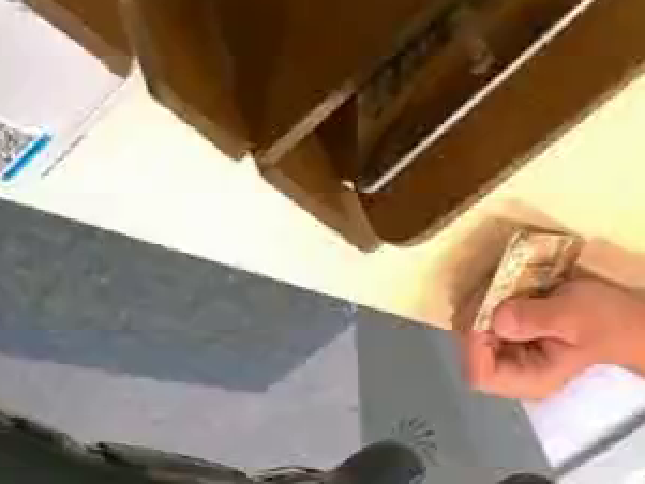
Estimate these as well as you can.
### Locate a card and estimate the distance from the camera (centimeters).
[487, 39], 14.4cm

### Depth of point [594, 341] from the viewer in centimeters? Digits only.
51.4

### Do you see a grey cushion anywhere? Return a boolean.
false

